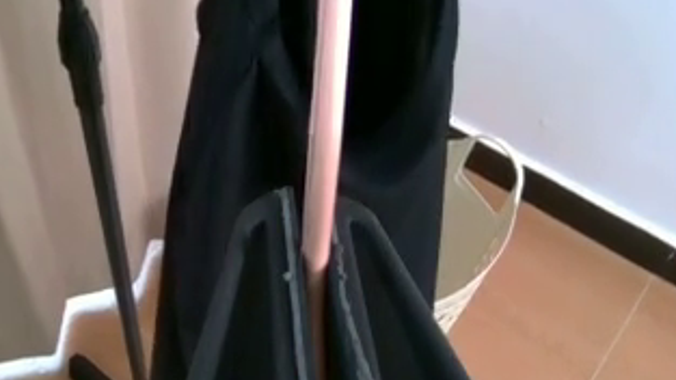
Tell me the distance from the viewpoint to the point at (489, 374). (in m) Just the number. 1.33
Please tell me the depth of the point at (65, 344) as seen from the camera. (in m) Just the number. 1.23
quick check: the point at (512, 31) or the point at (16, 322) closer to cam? point at (16, 322)
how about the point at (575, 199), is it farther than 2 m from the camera No
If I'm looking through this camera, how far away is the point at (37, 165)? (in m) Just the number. 0.98
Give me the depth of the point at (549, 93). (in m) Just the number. 1.45
